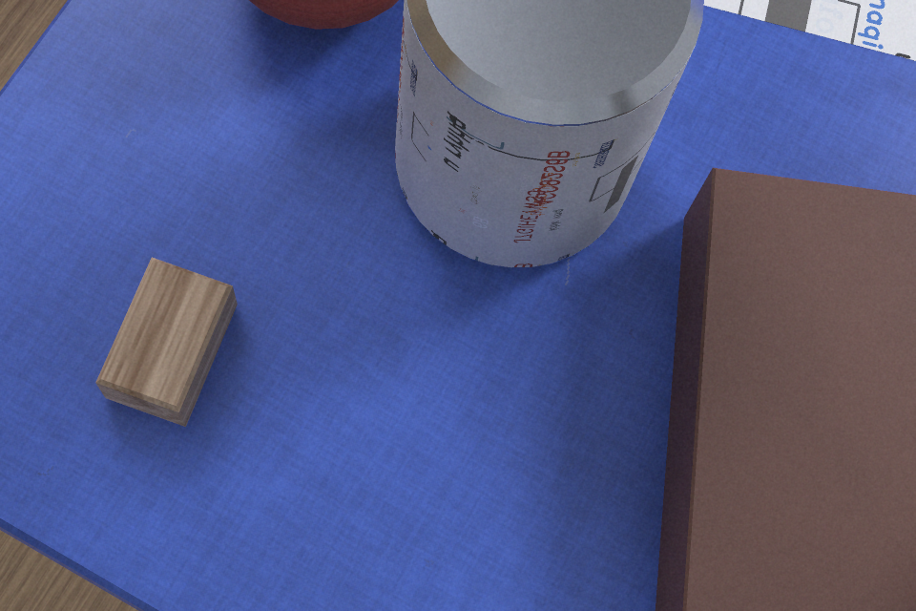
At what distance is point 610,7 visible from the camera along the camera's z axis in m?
0.359

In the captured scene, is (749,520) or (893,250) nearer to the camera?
(749,520)

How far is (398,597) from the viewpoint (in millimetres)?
420

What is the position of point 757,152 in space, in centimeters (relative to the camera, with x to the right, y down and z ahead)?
(9.5, -4.9, 47.1)

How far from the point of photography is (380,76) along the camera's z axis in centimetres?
47.1

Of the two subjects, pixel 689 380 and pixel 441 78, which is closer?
pixel 441 78

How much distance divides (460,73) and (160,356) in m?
0.127

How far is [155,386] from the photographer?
1.360 feet

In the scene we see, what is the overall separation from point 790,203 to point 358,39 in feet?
0.487

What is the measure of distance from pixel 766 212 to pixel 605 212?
0.046 m

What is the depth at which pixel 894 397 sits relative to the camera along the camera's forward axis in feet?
1.330

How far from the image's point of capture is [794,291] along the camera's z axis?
16.27 inches

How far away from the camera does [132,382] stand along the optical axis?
1.359ft

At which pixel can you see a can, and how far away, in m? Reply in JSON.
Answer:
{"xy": [531, 116], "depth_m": 0.352}

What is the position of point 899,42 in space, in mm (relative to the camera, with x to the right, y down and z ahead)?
(145, -87, 487)

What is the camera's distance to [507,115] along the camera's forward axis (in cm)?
35.2

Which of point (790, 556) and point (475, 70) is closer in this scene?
point (475, 70)

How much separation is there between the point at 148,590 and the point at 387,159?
14.9cm
